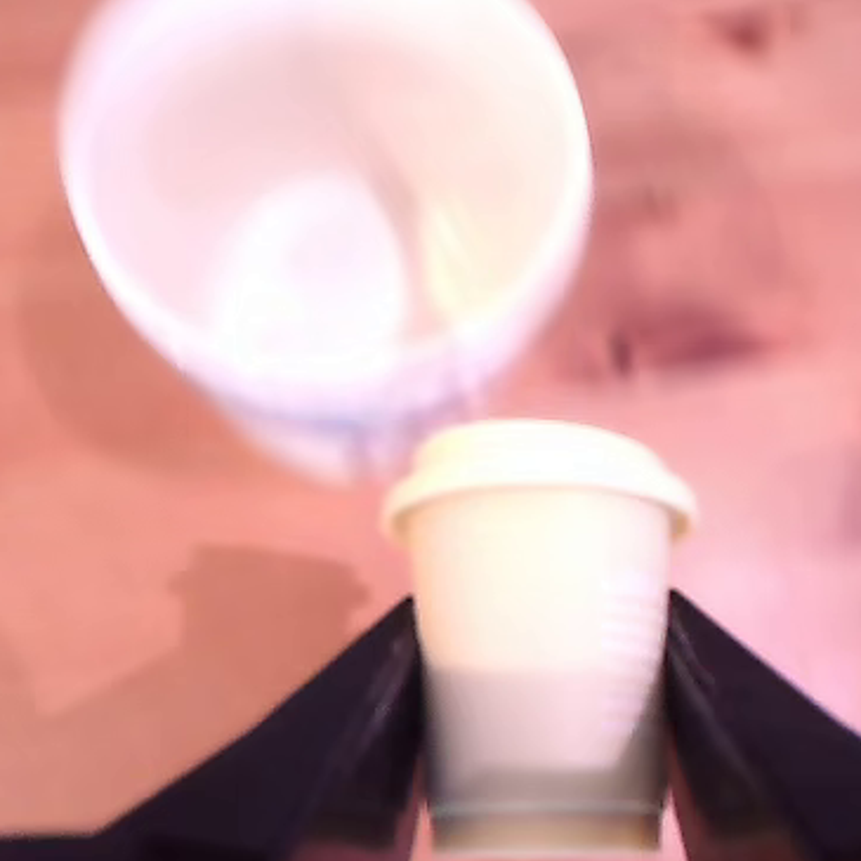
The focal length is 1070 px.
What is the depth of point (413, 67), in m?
0.206
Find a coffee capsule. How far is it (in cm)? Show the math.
Position in the image: (541, 616)
Endpoints: (540, 421), (540, 852)
Apparent size = 852 - 421 = 431 px
True size ≈ 4.3 cm
Distance = focal length × true size / apparent size = 1070 × 4.3 / 431 = 10.7 cm
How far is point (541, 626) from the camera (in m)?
0.110
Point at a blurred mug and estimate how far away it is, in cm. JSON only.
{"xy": [321, 171], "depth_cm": 24.7}
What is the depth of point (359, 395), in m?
0.165
